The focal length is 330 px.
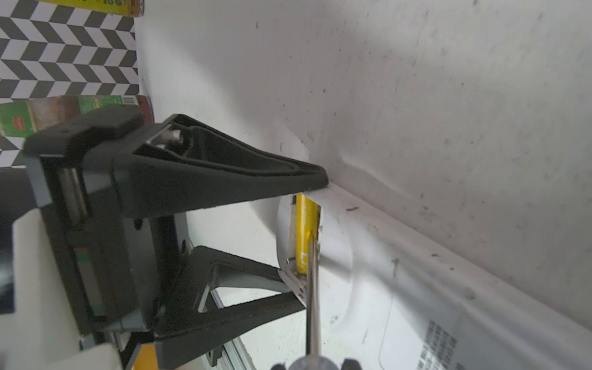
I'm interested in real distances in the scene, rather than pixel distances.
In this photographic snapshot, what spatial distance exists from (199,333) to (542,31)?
0.161m

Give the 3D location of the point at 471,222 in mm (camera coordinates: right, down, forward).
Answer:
(52, 10, 94)

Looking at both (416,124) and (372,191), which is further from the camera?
(372,191)

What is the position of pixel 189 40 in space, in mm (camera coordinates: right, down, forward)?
(-93, -120, 295)

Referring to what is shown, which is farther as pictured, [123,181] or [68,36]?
[68,36]

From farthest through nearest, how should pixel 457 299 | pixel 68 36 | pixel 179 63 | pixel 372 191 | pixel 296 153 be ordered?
pixel 68 36 → pixel 179 63 → pixel 296 153 → pixel 372 191 → pixel 457 299

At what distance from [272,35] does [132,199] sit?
0.362 feet

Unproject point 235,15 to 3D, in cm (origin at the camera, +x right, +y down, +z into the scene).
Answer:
(-3.7, -10.1, 21.2)

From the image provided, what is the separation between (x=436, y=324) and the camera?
106mm

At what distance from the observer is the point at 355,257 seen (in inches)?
5.26

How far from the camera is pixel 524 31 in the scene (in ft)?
0.261

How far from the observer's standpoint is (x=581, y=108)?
2.82 inches

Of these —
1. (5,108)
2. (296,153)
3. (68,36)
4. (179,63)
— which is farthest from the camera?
(68,36)

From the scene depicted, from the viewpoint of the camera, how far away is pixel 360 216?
0.417 ft

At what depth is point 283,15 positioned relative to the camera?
16.5cm

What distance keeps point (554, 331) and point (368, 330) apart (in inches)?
2.80

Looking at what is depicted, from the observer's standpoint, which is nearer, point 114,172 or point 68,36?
point 114,172

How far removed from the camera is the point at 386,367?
0.426 ft

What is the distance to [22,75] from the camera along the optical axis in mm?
568

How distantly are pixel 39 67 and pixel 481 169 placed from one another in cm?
71.5

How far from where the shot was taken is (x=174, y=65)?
0.354 m

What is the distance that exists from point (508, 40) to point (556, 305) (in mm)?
64

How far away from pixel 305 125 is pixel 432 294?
3.57 inches
